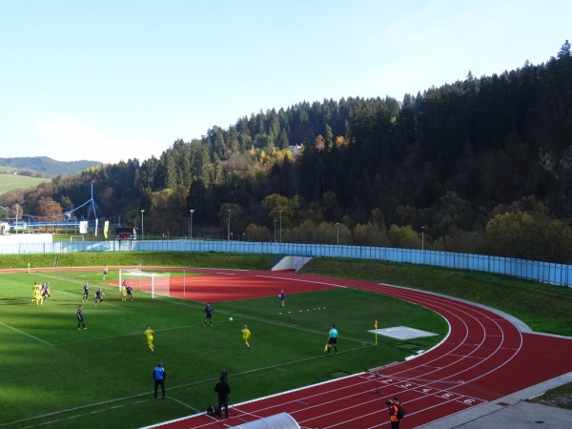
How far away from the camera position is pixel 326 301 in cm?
4878

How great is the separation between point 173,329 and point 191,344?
441cm

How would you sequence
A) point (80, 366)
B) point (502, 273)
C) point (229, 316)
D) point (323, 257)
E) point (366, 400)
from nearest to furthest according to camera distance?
point (366, 400) → point (80, 366) → point (229, 316) → point (502, 273) → point (323, 257)

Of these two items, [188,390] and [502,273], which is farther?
[502,273]

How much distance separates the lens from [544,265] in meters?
50.4

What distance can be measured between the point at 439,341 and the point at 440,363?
16.7ft

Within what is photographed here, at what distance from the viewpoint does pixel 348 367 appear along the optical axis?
27.3 m

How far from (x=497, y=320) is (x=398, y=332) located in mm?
8865

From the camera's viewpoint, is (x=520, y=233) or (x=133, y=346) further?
(x=520, y=233)

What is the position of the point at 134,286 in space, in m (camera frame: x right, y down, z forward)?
(-14.73, 7.02, 55.03)

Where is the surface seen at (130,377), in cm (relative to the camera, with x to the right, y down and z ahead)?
(-700, 730, 2534)

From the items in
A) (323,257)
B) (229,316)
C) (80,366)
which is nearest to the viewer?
(80,366)

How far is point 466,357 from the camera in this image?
2925 centimetres

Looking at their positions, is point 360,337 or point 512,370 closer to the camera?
point 512,370

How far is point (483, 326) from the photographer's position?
37.9m

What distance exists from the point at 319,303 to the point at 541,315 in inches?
675

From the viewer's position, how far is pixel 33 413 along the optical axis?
813 inches

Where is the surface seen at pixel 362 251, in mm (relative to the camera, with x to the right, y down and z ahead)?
(10332, 4941, 76000)

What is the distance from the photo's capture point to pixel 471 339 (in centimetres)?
3356

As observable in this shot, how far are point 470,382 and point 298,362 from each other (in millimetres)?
8164

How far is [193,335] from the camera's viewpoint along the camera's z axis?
112ft

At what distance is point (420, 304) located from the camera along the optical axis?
155 ft

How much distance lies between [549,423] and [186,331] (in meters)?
22.0
